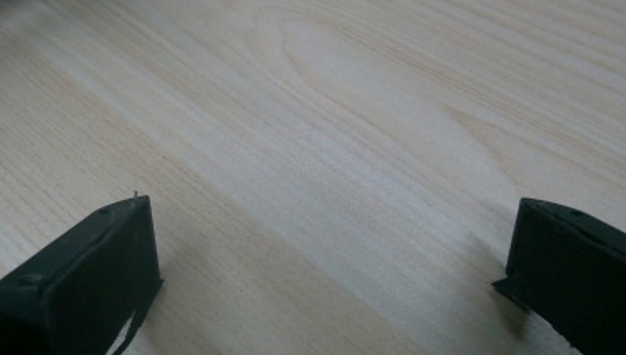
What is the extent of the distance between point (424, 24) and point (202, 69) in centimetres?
8.9

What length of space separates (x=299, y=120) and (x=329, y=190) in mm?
28

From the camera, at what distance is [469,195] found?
0.114 meters

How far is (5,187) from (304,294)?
0.341ft

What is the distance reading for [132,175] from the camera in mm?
118

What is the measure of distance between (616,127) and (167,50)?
16.2 centimetres

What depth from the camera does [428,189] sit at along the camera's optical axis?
0.115 metres

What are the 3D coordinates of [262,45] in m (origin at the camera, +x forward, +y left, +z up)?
(0.142, 0.020, 0.052)

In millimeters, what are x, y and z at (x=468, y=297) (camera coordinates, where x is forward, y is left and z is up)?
(100, -42, -33)

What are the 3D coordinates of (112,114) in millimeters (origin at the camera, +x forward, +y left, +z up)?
(127, 72, 23)

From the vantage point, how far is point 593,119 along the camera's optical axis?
0.412 ft

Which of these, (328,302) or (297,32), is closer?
(328,302)

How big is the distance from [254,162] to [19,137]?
0.276 ft

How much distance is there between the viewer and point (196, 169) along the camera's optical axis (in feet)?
0.387

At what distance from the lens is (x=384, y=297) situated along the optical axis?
3.94 inches

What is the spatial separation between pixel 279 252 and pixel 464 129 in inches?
2.93

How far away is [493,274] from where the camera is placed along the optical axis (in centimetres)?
9.3

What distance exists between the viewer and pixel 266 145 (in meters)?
0.122

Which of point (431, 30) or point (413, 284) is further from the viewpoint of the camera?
point (431, 30)

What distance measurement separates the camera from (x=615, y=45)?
0.140 m

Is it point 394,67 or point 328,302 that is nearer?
point 328,302
